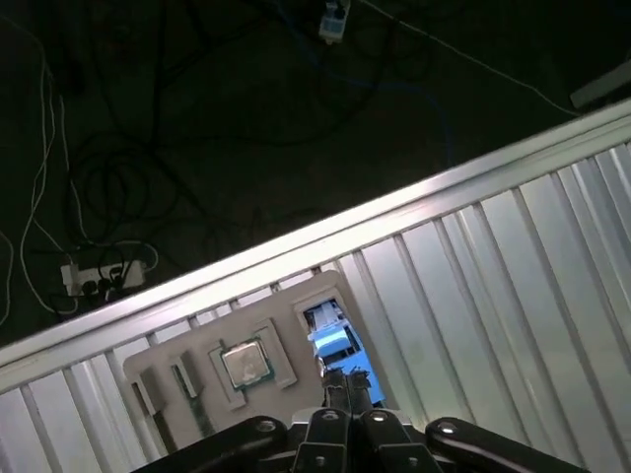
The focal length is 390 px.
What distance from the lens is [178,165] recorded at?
1.173 metres

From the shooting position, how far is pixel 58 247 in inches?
46.08

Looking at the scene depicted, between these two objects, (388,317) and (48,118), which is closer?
(388,317)

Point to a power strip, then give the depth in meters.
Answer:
(104, 273), 1.149 meters

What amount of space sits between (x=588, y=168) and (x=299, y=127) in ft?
3.024

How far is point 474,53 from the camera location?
1213mm

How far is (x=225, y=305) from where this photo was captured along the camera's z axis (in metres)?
0.348

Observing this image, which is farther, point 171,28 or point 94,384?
point 171,28

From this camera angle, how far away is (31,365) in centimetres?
34.2

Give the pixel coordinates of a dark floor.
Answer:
[247,118]

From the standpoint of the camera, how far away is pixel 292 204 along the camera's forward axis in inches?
46.68

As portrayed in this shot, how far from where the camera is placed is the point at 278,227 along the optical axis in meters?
1.184

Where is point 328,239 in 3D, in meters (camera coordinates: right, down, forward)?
(0.012, -0.001, 0.355)

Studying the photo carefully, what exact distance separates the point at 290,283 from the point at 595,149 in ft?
1.025

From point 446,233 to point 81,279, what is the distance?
1140mm

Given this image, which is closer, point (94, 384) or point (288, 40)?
point (94, 384)

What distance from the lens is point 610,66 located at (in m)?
1.230

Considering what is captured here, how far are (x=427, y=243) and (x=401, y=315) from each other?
7.0 centimetres

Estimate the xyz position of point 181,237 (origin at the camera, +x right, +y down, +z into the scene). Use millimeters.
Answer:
(-402, -10, 1174)
